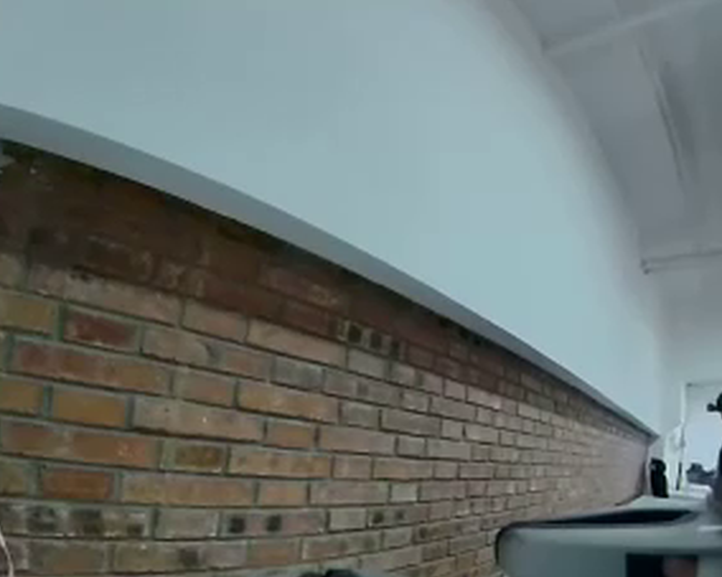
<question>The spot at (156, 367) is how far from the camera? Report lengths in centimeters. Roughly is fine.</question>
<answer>55 cm</answer>
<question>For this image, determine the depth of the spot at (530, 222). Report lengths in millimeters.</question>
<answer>1308 mm</answer>
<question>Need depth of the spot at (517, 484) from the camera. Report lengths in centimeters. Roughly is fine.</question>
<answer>130 cm</answer>
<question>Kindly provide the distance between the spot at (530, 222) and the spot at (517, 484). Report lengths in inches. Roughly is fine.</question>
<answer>38 in</answer>
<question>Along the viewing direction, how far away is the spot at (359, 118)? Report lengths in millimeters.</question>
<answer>769 mm</answer>
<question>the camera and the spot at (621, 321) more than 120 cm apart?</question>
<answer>yes</answer>
